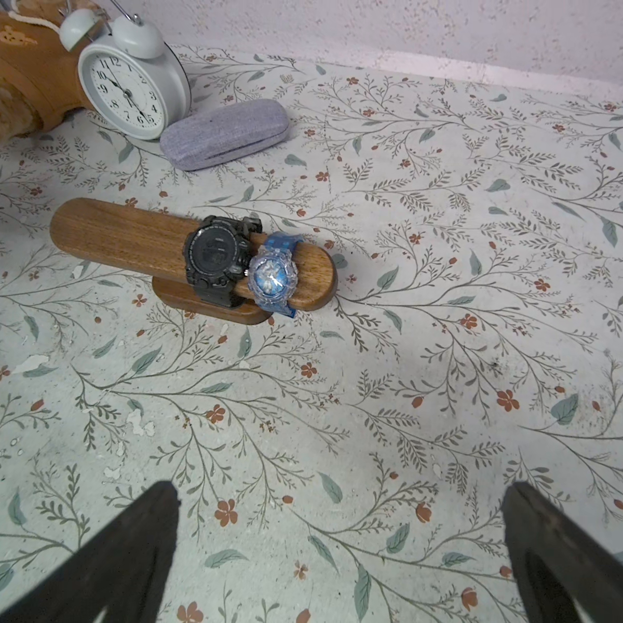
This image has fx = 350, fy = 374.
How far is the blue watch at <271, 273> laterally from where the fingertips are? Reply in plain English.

The horizontal offset in the image from the tool tip to the blue watch at <271, 273> is 55 millimeters to the left.

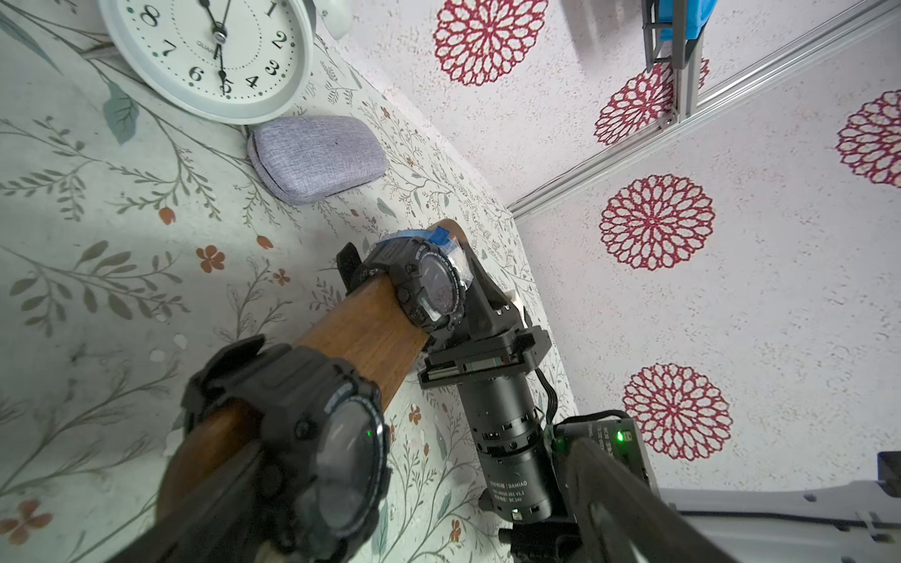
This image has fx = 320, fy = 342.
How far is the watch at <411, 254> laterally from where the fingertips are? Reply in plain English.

The horizontal offset in the image from the tool tip to the watch at <411, 254> is 10 millimeters to the left.

